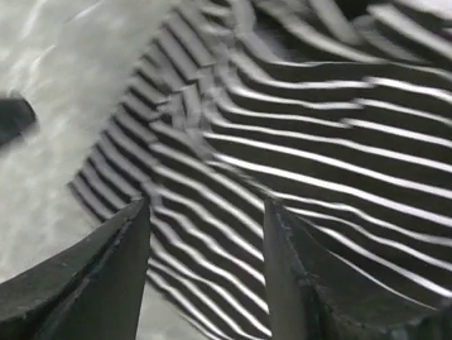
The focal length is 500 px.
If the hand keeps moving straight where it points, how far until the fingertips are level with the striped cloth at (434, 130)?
57 millimetres

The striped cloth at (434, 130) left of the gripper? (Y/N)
N

